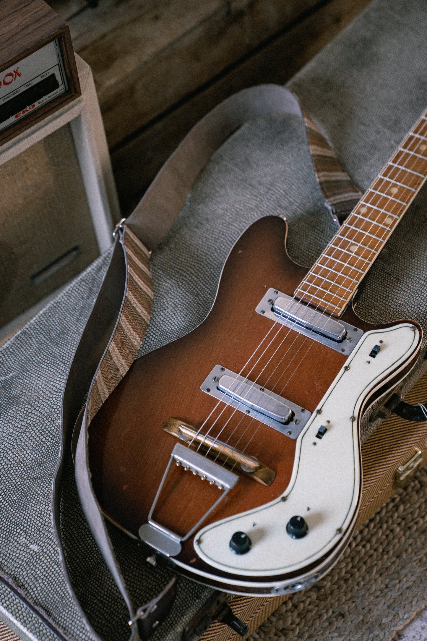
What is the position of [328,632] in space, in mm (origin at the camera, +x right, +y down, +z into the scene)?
(180, 487, 911)

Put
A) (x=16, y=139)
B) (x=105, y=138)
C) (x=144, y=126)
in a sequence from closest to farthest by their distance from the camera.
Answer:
(x=16, y=139), (x=105, y=138), (x=144, y=126)

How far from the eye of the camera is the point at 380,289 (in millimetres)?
924

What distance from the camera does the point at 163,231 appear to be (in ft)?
3.33

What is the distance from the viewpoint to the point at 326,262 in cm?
86

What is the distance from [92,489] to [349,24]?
1101mm

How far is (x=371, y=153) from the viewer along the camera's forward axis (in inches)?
43.1

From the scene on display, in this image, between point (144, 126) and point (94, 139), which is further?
point (144, 126)

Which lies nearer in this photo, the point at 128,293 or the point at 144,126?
the point at 128,293

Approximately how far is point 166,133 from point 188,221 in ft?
1.33

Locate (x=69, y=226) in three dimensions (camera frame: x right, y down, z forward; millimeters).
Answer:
(-275, -179, 1118)

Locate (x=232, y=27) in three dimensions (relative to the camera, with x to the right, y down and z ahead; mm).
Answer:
(42, -649, 1295)

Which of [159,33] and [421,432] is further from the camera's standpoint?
[159,33]

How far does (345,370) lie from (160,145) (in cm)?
82

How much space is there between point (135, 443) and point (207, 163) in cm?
60

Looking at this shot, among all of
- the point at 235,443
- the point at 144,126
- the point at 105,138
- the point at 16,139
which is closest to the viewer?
the point at 235,443

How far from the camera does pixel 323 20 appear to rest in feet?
4.83

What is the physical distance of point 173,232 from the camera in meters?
1.03

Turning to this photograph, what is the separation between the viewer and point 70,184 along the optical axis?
105 cm

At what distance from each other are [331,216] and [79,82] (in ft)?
1.53

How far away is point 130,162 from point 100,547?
0.88 m

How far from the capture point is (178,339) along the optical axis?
0.82 m

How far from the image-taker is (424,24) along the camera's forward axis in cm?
122
